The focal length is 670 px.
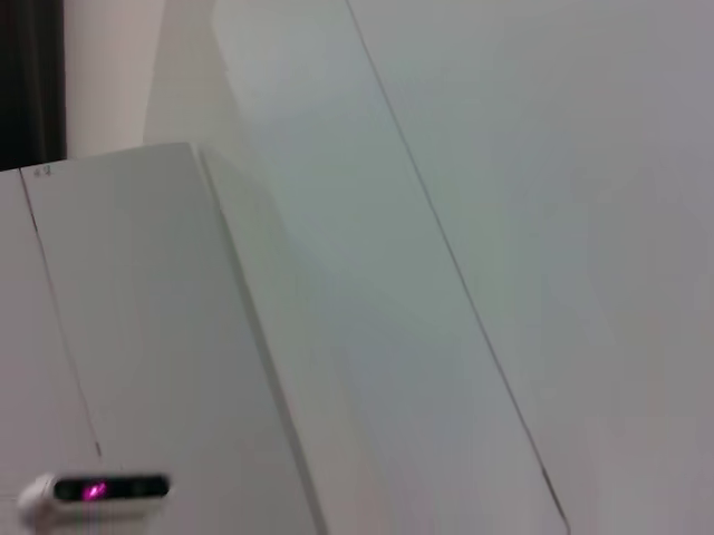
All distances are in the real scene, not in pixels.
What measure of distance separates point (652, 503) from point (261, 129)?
76.2 centimetres

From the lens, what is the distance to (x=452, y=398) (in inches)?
29.20

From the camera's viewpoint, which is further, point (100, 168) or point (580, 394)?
point (100, 168)

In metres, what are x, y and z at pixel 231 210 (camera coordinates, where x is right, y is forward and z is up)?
(-0.260, 1.319, 0.117)

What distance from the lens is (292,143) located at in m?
0.964

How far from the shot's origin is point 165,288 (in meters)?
1.362

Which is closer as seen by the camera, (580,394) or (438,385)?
(580,394)

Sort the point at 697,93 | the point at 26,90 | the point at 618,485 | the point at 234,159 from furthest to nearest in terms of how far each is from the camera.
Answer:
the point at 26,90
the point at 234,159
the point at 618,485
the point at 697,93

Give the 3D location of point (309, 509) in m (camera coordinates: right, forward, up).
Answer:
(-0.103, 1.269, -0.449)

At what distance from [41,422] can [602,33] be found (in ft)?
3.864

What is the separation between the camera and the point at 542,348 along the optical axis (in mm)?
600

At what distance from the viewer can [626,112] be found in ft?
1.558

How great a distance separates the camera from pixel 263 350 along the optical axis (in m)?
1.346

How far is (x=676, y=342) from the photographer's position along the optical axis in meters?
0.483

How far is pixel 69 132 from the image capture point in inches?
113.92

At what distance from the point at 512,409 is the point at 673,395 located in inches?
7.30

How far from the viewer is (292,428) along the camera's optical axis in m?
1.269

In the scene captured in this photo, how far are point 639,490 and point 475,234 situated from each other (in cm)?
26.0

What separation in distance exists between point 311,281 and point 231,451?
0.462m

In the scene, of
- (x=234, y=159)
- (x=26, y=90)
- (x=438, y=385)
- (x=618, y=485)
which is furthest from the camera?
(x=26, y=90)

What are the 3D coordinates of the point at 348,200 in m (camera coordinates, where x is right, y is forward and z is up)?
(-0.020, 0.853, 0.089)

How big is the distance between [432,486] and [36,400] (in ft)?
2.692

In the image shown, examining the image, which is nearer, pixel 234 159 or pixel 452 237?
pixel 452 237
